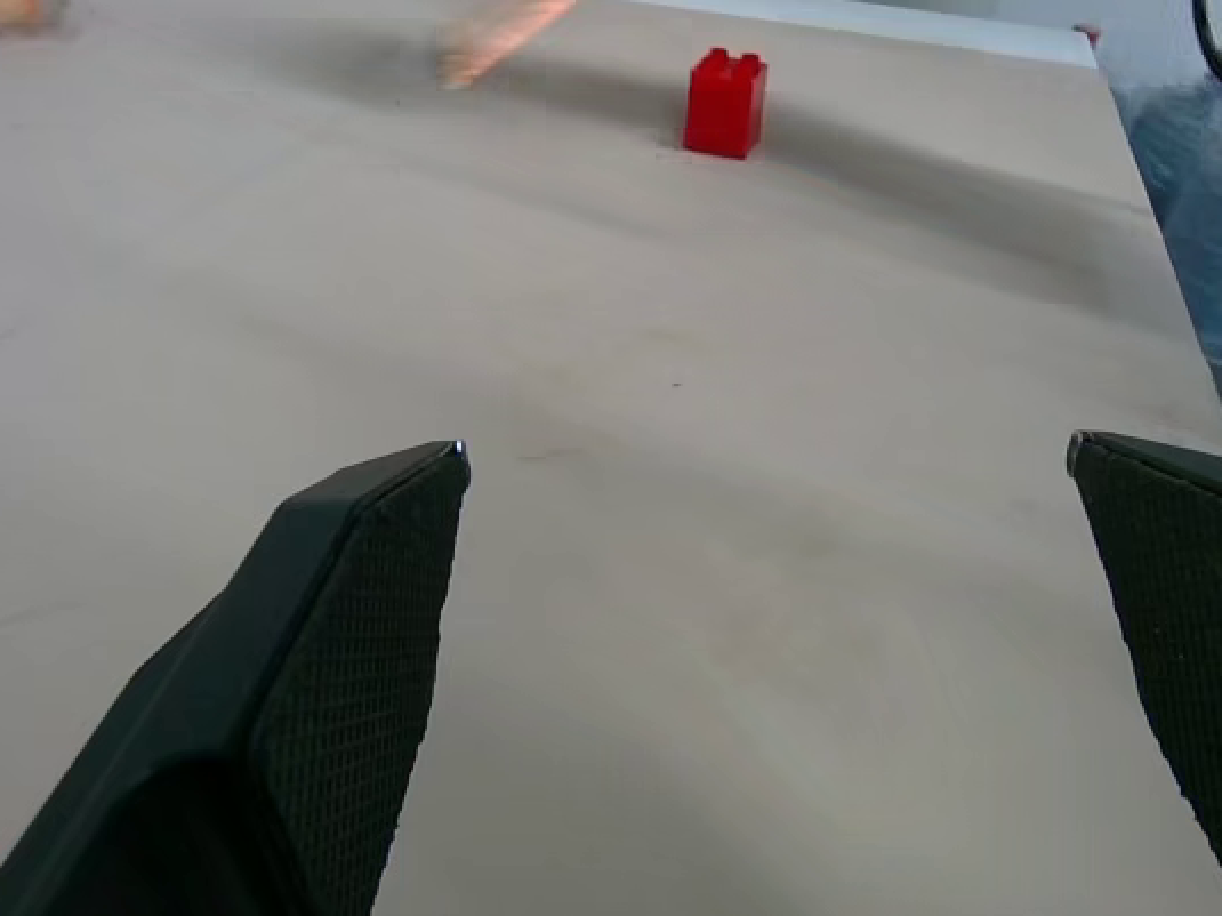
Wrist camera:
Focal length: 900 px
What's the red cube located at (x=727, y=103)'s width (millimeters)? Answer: Somewhere near 35 mm.
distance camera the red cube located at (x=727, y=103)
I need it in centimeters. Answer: It's about 41.8 cm away.
